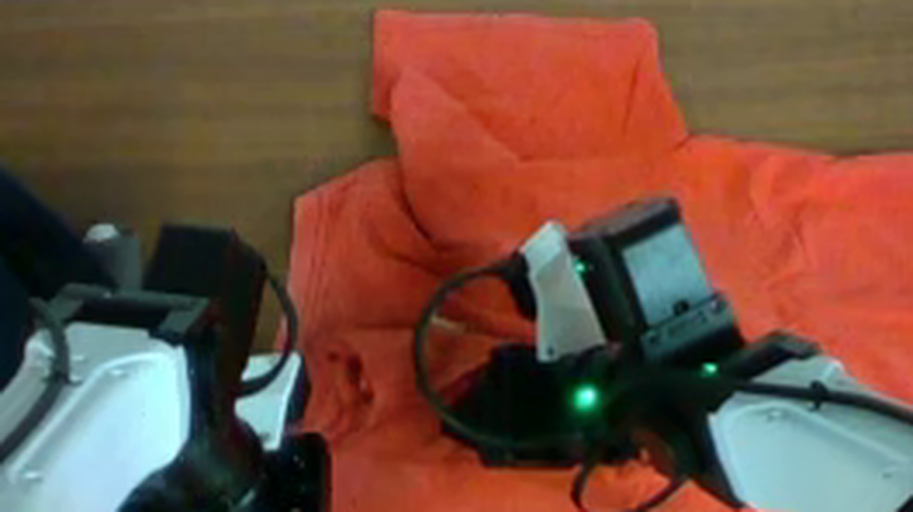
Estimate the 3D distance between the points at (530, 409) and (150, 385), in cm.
25.9
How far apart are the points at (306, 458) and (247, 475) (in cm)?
5.7
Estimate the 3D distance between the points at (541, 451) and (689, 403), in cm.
15.5
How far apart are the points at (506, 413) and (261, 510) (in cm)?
13.9
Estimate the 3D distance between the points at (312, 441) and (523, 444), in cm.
11.6
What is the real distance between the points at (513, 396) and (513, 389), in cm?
0.4
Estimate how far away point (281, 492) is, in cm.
85.1
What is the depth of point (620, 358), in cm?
83.0
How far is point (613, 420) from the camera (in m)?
0.83
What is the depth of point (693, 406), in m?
0.72
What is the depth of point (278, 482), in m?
0.85
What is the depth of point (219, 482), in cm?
78.9
